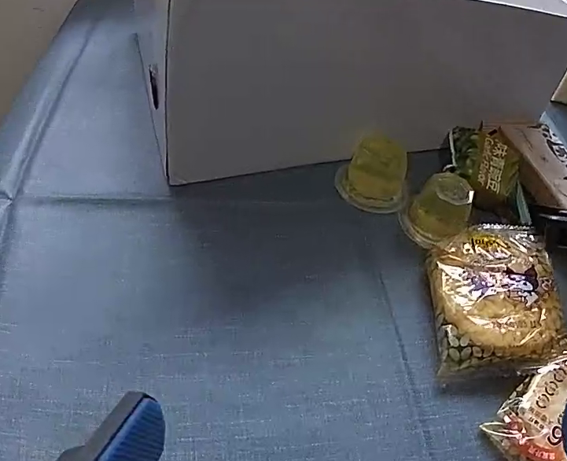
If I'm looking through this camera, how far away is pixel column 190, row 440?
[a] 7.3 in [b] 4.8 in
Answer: a
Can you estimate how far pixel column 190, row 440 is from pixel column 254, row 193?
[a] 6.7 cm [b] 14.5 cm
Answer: b
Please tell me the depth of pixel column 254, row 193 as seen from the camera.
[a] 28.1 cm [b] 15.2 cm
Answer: a
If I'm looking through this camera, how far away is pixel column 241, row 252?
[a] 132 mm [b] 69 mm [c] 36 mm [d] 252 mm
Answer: d
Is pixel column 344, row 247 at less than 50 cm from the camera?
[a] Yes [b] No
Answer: a
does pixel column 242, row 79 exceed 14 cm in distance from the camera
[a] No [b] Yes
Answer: b
